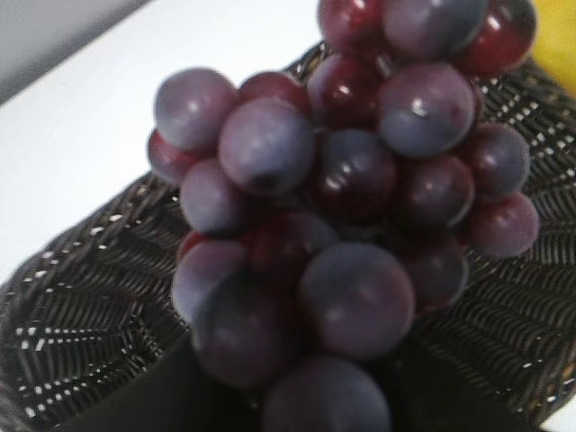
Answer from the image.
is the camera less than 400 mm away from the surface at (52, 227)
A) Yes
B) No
A
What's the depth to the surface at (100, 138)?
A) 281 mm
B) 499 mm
A
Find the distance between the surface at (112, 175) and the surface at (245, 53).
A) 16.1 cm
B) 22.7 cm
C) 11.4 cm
C
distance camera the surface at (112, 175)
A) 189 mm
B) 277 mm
B
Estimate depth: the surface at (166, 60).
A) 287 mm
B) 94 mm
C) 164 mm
A
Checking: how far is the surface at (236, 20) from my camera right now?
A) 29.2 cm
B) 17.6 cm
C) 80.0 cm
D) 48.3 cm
A
